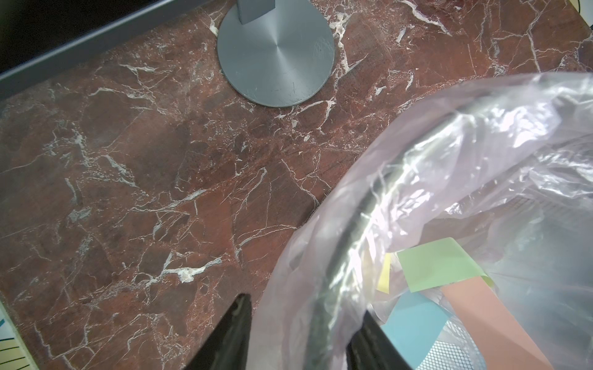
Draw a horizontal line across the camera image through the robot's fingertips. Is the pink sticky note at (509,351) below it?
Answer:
Yes
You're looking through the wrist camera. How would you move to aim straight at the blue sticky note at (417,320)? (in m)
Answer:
Right by 0.139 metres / down by 0.150 metres
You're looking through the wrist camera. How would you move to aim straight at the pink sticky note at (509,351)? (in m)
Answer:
Right by 0.167 metres / down by 0.094 metres
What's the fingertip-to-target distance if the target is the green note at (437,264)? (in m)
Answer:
Roughly 0.176 metres
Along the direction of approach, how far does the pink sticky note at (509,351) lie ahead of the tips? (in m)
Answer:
Roughly 0.026 metres
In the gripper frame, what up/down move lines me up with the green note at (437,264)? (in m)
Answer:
Down by 0.068 metres
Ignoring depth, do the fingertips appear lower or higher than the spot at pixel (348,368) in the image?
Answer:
Higher
